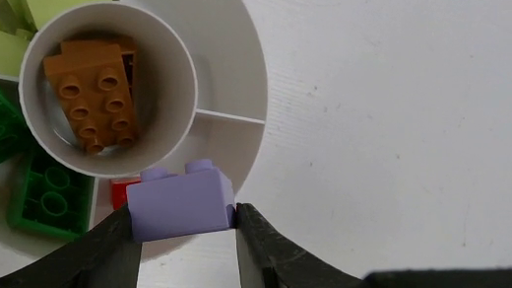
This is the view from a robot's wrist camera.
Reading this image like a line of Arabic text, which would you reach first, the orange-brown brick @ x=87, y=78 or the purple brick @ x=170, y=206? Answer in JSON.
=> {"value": "the purple brick"}
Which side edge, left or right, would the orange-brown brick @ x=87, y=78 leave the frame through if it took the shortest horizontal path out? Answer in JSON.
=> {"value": "left"}
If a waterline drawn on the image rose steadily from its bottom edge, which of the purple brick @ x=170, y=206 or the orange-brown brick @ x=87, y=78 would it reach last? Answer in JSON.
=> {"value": "the orange-brown brick"}
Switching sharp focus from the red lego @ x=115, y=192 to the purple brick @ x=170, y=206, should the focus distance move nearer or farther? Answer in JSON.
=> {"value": "nearer"}
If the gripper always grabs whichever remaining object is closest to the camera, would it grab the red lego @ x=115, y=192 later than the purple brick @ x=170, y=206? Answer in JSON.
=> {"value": "yes"}
